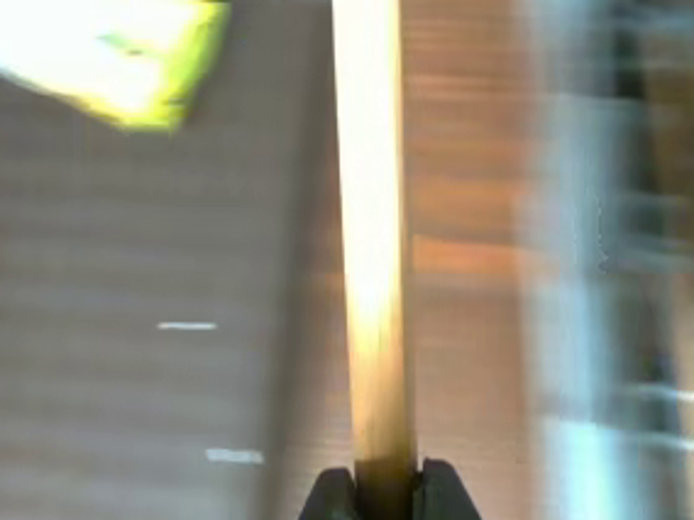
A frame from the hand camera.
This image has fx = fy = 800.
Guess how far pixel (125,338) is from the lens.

approximately 31.6 cm

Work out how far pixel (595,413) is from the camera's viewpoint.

approximately 22.0 cm

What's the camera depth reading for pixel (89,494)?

approximately 30.5 cm

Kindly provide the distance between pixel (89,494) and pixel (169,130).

approximately 14.5 cm

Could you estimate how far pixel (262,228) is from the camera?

approximately 31.3 cm

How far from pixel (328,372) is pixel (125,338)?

approximately 8.2 cm

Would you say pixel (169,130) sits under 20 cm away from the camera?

nope

